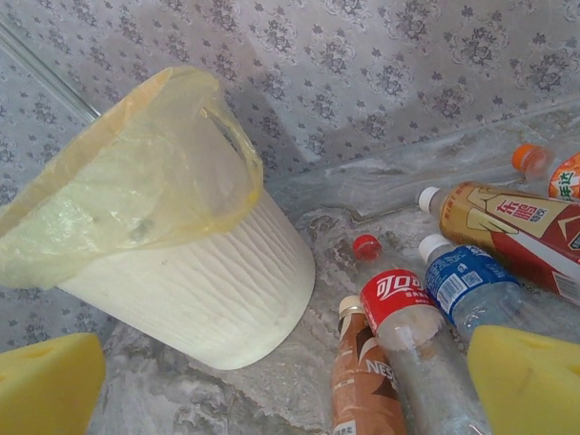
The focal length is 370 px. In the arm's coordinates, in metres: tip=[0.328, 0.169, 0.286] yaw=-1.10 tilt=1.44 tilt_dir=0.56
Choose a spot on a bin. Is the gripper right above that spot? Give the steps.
Bin: pixel (214, 292)
Spot straight below the gripper: below the image
Offset right in the image ≈ -0.175 m
Offset up in the image ≈ 0.207 m
Image right, in the arm's axes = (cos(yaw), sin(yaw)) = (cos(-1.10), sin(-1.10)) = (0.454, -0.891)
Image up, in the arm's axes = (-sin(yaw), cos(yaw)) = (0.891, 0.454)
Move = offset right × image right + offset up × image up = -0.175 × (0.454, -0.891) + 0.207 × (0.891, 0.454) = (0.105, 0.250) m
Goal = tip + move = (0.328, 0.169) + (0.105, 0.250) = (0.433, 0.419) m
Length of the move = √(0.105² + 0.250²) = 0.271 m
Lined up (within 0.02 m)? 0.271 ≥ 0.02, so no
